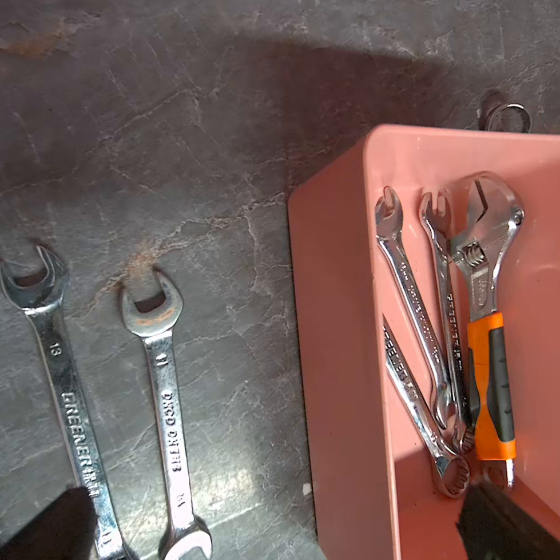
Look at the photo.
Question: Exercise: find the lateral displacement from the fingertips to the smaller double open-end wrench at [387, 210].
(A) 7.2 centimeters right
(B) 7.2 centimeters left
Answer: A

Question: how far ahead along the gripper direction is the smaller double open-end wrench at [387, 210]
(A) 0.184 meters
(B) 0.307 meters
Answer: A

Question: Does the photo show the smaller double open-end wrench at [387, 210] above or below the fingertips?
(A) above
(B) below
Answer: A

